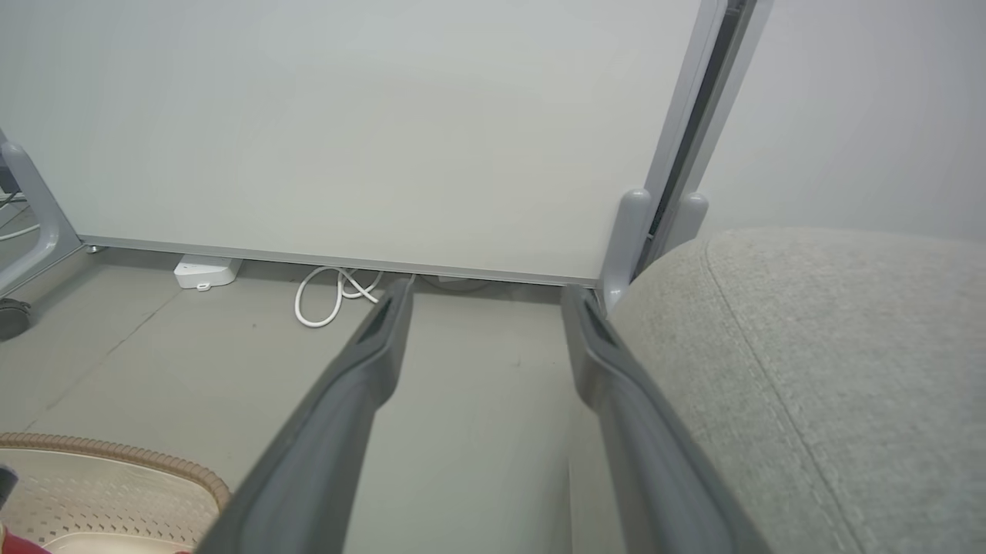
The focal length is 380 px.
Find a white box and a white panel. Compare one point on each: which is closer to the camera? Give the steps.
White box: at (206, 270), depth ≈ 66.3 cm
White panel: at (347, 131), depth ≈ 50.1 cm
Compare the depths: 50.1 < 66.3
Answer: white panel
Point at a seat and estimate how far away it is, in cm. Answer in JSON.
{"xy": [830, 362], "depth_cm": 14.8}
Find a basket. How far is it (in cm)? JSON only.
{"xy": [115, 453], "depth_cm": 28.2}
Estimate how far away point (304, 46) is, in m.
0.440
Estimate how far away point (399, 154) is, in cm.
51.5
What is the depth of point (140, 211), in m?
0.602
